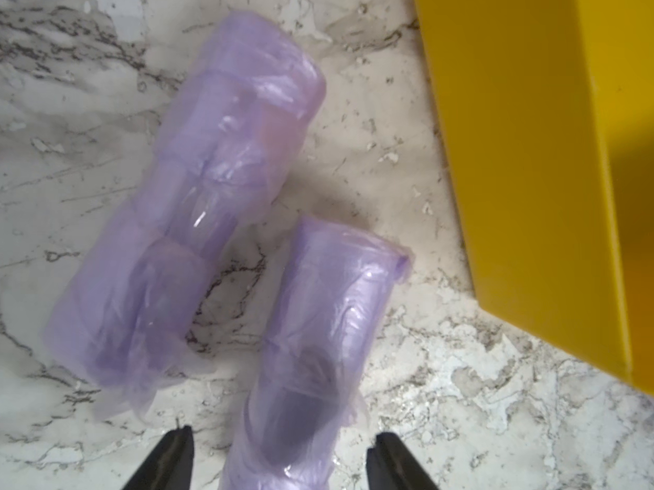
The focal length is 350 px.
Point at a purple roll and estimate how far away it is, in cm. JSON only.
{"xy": [343, 273], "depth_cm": 10.6}
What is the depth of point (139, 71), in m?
0.121
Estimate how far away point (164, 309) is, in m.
0.099
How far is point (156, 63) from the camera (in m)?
0.121
